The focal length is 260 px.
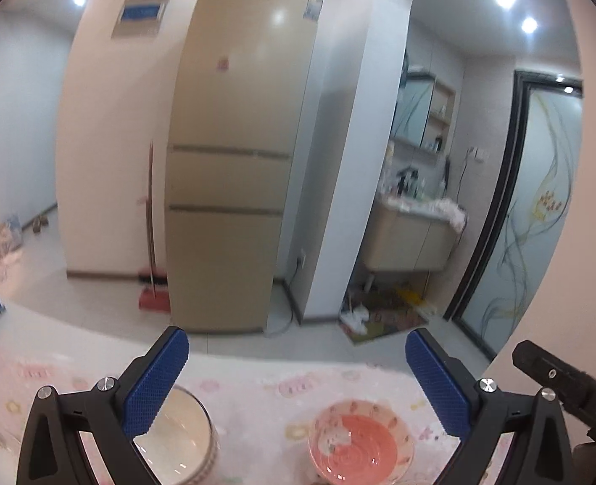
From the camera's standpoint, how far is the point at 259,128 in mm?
945

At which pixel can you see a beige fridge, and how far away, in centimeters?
(233, 162), 97.4 centimeters

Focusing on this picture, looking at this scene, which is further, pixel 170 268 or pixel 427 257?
pixel 427 257

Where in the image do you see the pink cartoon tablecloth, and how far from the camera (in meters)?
(254, 394), 0.308 meters

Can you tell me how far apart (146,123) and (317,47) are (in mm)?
1127

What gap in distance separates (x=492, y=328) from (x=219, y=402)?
78.96 inches

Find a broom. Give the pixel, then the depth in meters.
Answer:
(151, 267), 1.274 meters

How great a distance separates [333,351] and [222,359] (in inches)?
45.86

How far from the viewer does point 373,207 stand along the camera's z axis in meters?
1.45

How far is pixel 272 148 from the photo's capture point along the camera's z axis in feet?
3.26

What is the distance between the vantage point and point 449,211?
1566 mm

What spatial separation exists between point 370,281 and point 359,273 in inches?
4.39

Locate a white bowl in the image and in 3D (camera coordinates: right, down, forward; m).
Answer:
(179, 440), at (-0.126, 0.208, 0.192)

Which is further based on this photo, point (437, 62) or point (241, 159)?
point (437, 62)

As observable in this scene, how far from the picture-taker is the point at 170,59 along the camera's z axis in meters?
1.06

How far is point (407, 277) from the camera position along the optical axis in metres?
2.30

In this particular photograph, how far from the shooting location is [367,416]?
258 millimetres

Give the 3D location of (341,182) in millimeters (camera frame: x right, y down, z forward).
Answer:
(212, -295, 1228)

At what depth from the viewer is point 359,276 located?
2066 mm

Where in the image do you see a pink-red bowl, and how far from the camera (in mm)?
[362, 444], 241 mm

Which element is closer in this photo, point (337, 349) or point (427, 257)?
point (337, 349)

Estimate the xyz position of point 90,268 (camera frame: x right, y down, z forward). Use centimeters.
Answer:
(-144.4, 16.2, 137.1)
